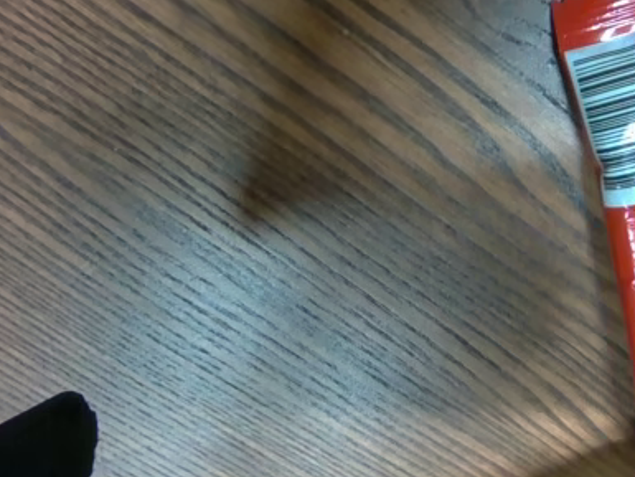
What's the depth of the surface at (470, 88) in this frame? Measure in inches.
Approx. 4.3 inches.
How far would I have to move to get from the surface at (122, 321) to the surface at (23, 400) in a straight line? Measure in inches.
Approx. 1.8 inches.
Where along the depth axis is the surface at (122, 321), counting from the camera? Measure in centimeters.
Approx. 14.7 centimeters.
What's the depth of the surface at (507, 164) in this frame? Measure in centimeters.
Approx. 11.3 centimeters.
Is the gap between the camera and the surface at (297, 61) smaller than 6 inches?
Yep.
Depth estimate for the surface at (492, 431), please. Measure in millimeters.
Approx. 140 millimeters.
